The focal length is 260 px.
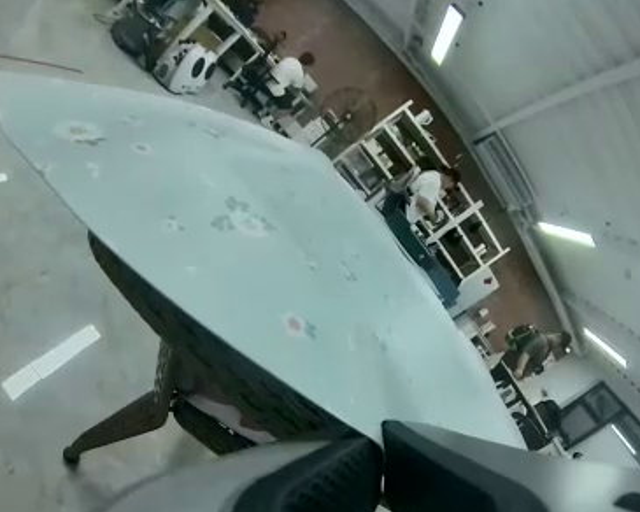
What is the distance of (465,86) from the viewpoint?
3.417m

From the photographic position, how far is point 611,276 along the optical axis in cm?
240.9

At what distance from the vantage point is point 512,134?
3157 millimetres

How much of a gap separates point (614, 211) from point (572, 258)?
1914 millimetres

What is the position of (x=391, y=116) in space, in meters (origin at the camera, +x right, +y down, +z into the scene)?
(1.056, -2.255, 3.932)

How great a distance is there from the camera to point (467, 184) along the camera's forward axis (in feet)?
14.289

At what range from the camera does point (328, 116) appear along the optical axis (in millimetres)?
4396

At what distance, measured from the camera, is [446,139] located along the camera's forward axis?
4.298m

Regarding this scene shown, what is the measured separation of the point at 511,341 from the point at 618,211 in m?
2.037

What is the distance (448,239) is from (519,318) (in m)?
2.707

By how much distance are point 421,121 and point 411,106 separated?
0.729m

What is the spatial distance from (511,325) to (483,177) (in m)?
3.245

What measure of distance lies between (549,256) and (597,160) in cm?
306.6

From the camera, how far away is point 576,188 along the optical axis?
2411mm

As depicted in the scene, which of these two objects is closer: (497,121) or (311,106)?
(497,121)

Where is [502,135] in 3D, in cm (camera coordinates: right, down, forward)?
(255.3, -186.9, 317.4)

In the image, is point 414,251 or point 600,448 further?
point 600,448

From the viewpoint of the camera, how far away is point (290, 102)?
4077mm

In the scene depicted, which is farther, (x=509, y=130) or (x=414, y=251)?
(x=509, y=130)

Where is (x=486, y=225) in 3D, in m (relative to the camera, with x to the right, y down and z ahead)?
(2.793, -0.599, 3.945)

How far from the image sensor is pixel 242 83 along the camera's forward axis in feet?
12.887
